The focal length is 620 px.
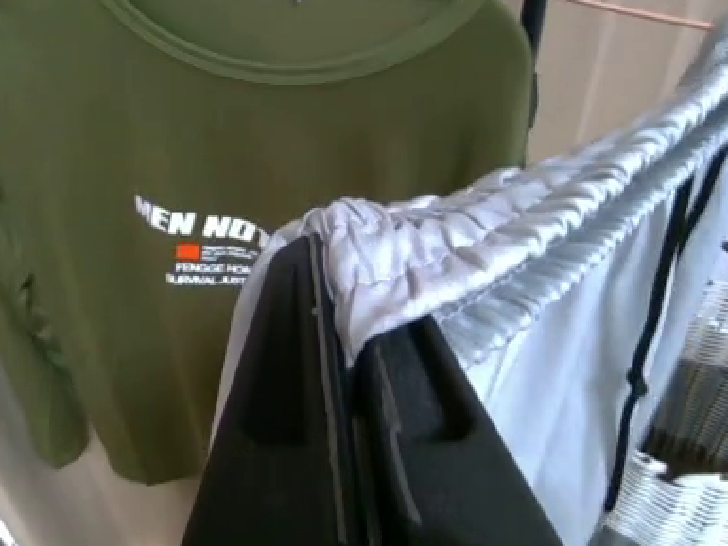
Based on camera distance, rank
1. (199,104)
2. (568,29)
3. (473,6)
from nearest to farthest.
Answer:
(473,6) → (199,104) → (568,29)

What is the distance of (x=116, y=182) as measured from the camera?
423 mm

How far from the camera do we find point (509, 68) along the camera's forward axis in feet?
1.015

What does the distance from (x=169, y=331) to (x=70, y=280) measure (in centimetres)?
9.8

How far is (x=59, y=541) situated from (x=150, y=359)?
41.3 centimetres

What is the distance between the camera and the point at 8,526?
0.692 meters

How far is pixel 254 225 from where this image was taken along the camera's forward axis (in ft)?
1.354

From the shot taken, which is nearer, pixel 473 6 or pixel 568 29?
pixel 473 6

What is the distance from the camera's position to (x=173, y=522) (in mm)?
897

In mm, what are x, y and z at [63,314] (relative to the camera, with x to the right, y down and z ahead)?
(-276, 38, 538)

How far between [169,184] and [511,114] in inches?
8.83

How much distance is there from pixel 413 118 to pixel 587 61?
69.0cm

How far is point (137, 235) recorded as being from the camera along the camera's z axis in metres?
0.445

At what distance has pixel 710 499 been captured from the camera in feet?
2.248

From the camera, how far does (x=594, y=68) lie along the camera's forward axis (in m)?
0.940

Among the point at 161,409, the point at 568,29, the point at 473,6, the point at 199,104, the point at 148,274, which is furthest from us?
the point at 568,29

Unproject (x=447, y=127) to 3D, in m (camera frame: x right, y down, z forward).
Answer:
(0.041, -0.075, 0.330)

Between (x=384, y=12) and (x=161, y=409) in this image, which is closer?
(x=384, y=12)

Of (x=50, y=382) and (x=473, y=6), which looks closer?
(x=473, y=6)

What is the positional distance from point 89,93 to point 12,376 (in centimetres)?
35.9

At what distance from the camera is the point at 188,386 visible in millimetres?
522

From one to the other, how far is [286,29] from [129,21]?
0.323 ft

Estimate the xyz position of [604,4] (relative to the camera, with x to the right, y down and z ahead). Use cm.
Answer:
(31.3, -35.6, 87.3)
